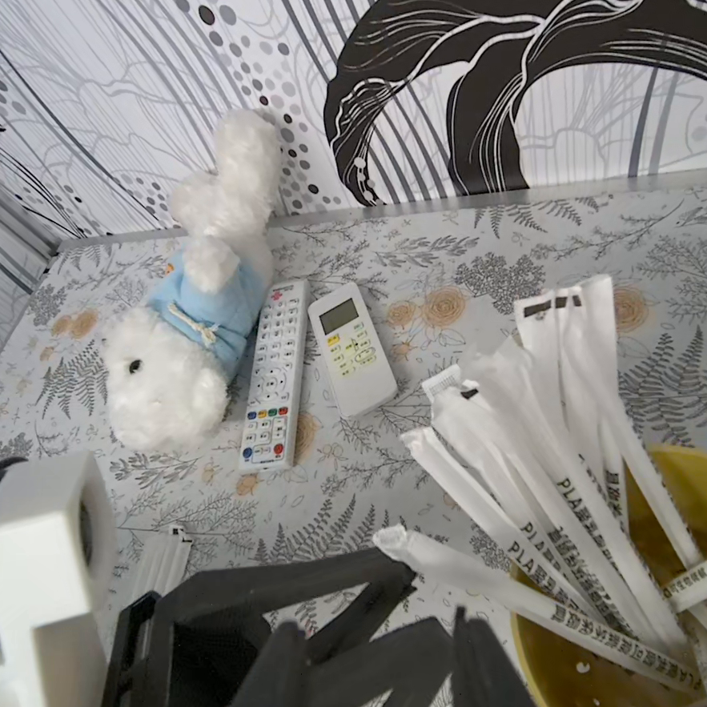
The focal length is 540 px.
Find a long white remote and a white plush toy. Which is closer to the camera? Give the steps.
Long white remote: at (283, 316), depth ~ 52.0 cm
White plush toy: at (176, 343), depth ~ 45.8 cm
Compare the depths: 45.8 < 52.0
Closer: white plush toy
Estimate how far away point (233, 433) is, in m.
0.499
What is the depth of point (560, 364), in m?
0.195
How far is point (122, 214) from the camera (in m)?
0.737
